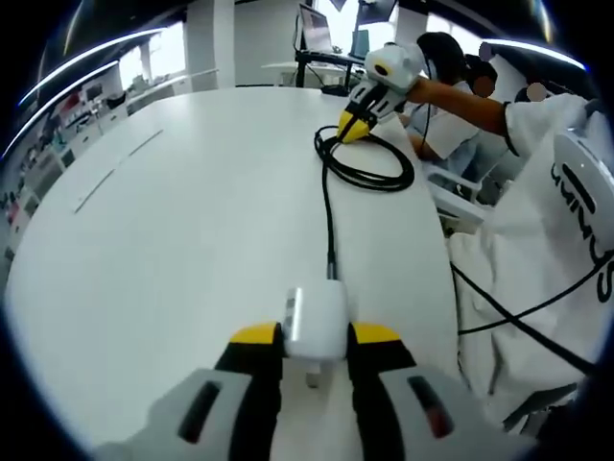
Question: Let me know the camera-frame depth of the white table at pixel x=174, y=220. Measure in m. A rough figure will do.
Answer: I'd estimate 0.18 metres.

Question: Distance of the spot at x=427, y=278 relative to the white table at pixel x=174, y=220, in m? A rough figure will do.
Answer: About 0.26 metres.

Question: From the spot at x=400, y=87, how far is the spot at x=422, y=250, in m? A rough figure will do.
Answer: approx 0.24 metres

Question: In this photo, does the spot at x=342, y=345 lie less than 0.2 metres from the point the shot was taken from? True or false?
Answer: true

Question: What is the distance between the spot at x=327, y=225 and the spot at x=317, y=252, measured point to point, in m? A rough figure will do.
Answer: They're about 0.03 metres apart.

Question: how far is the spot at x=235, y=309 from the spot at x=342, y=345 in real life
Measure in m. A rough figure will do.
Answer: ~0.08 metres

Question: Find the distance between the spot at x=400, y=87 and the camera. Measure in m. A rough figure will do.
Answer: That's 0.23 metres.

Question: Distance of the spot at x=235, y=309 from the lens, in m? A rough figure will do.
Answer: About 0.13 metres.

